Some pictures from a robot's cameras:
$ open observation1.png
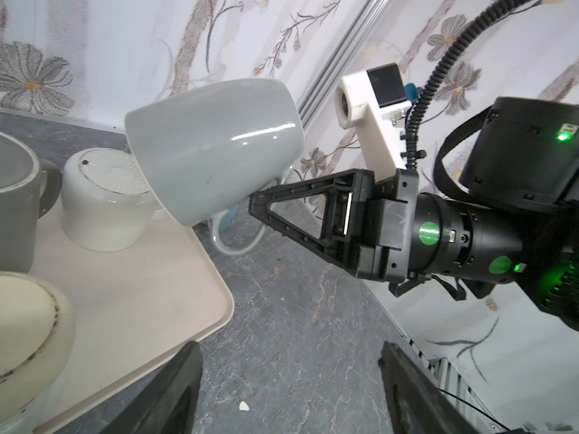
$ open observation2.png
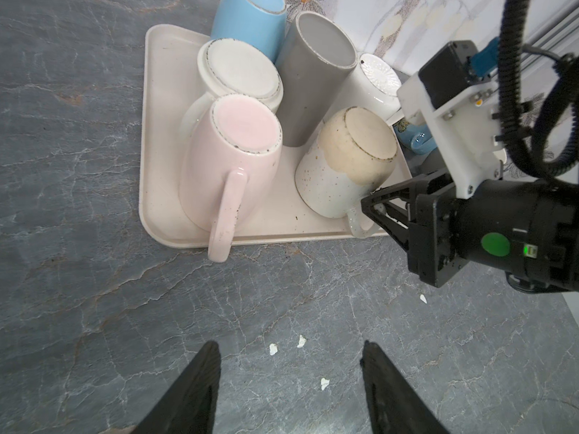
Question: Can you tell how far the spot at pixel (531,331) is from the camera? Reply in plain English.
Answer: The depth is 0.399 metres.

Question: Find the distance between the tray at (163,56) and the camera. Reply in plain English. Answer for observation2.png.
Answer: The tray at (163,56) sits about 0.291 metres away.

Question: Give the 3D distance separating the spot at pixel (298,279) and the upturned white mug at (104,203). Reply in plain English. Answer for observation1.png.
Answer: 0.336 metres or so.

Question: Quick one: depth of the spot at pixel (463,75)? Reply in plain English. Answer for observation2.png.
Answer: 0.147 metres, roughly.

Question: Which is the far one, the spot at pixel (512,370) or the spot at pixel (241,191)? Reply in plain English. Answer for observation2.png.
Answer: It would be the spot at pixel (512,370).

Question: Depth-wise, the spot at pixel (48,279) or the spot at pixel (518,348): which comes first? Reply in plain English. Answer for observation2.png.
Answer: The closer one is the spot at pixel (48,279).

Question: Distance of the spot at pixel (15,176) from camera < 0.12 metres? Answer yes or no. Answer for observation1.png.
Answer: no

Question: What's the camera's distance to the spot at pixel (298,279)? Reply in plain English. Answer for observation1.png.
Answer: It's about 0.481 metres away.

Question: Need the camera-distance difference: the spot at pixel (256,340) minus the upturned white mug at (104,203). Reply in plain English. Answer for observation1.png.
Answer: by 0.094 metres

